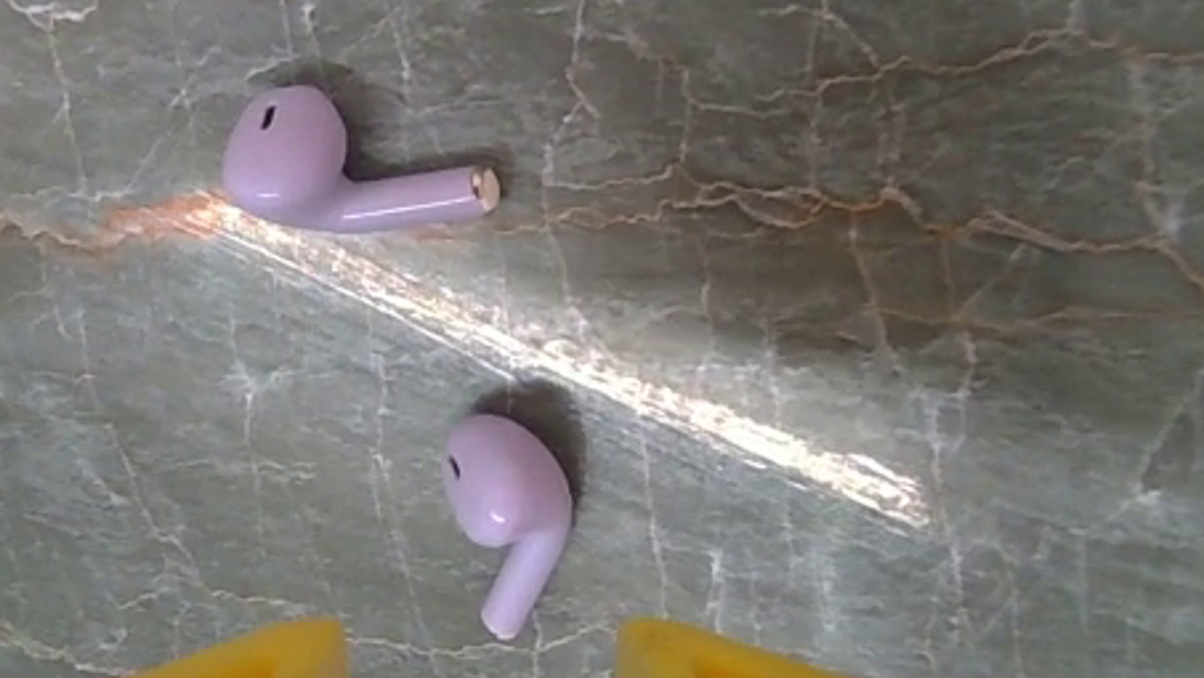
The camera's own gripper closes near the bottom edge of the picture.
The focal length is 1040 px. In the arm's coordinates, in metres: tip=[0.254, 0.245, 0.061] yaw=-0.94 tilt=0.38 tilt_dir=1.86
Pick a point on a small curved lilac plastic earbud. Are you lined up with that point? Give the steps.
Small curved lilac plastic earbud: at (506, 482)
Where the gripper would land: (602, 449)
Error right in the picture ≈ -0.009 m
Error up in the picture ≈ -0.002 m
Picture right, in the arm's axes = (cos(yaw), sin(yaw)) = (cos(-0.94), sin(-0.94)) = (0.590, -0.808)
Picture up, in the arm's axes = (-sin(yaw), cos(yaw)) = (0.808, 0.590)
Move = error right × picture right + error up × picture up = -0.009 × (0.590, -0.808) + (-0.002) × (0.808, 0.590) = (-0.007, 0.006) m
New position = tip + move = (0.254, 0.245) + (-0.007, 0.006) = (0.247, 0.251) m
Distance to move = √((-0.007)² + 0.006²) = 0.009 m
Lined up (within 0.02 m)? 0.009 < 0.02, so yes
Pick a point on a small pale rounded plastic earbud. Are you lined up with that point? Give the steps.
Small pale rounded plastic earbud: at (283, 174)
Where the gripper would land: (602, 449)
Error right in the picture ≈ -0.036 m
Error up in the picture ≈ 0.036 m
Picture right, in the arm's axes = (cos(yaw), sin(yaw)) = (cos(-0.94), sin(-0.94)) = (0.590, -0.808)
Picture up, in the arm's axes = (-sin(yaw), cos(yaw)) = (0.808, 0.590)
Move = error right × picture right + error up × picture up = -0.036 × (0.590, -0.808) + 0.036 × (0.808, 0.590) = (0.008, 0.050) m
New position = tip + move = (0.254, 0.245) + (0.008, 0.050) = (0.262, 0.295) m
Distance to move = √(0.008² + 0.050²) = 0.051 m
Lined up (within 0.02 m)? 0.051 ≥ 0.02, so no
